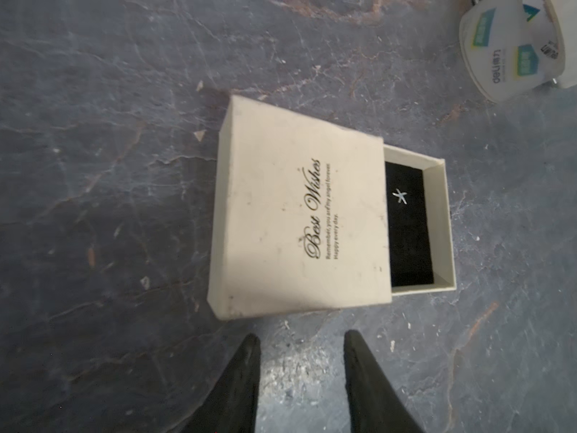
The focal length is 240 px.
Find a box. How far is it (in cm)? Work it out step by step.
Position in the image: (301, 236)
Edge pixels: (316, 119), (333, 308)
Apparent span = √((333 − 316)² + (308 − 119)²) = 190 px
Actual span ≈ 7.8 cm
Distance from the camera = focal length × actual span / apparent span = 240 × 7.8 / 190 = 9.9 cm
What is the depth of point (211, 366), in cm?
10.9
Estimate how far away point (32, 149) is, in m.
0.09
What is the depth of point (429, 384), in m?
0.17
